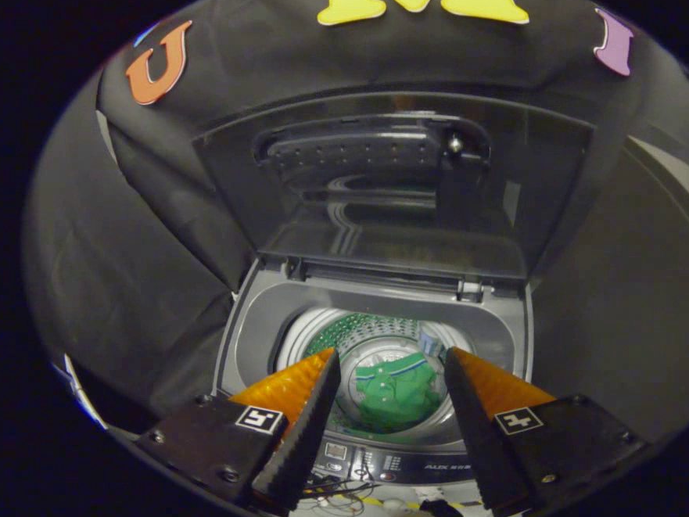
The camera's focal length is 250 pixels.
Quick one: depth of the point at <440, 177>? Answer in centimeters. 19.3
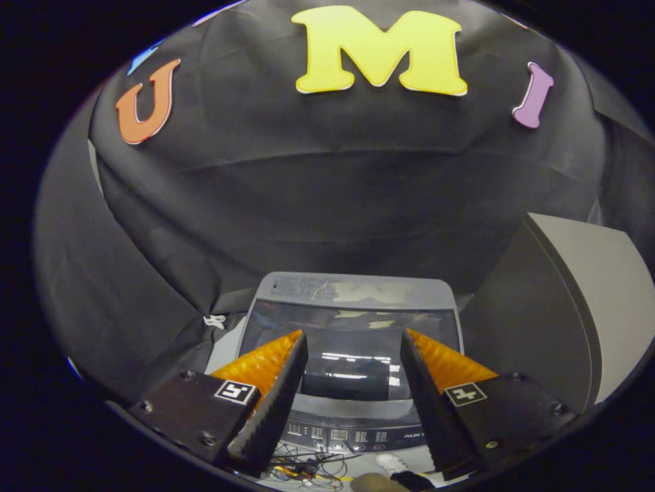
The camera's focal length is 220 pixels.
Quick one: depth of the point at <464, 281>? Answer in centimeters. 80.1
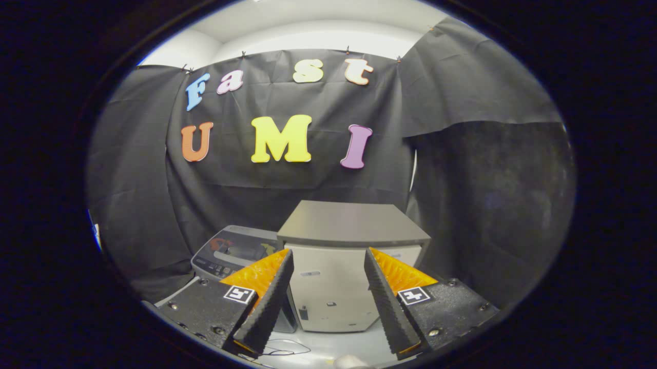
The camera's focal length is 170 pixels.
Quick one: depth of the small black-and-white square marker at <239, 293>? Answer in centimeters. 6.0
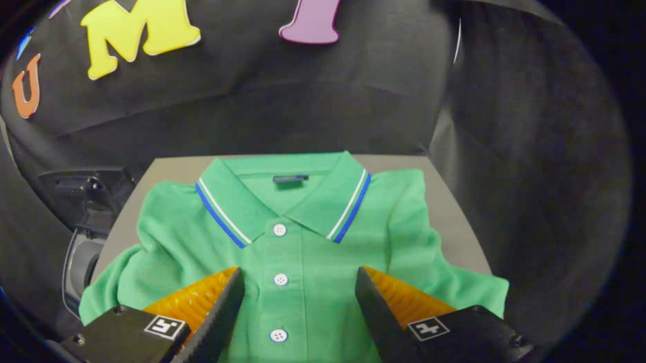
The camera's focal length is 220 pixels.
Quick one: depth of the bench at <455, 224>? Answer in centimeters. 17.0
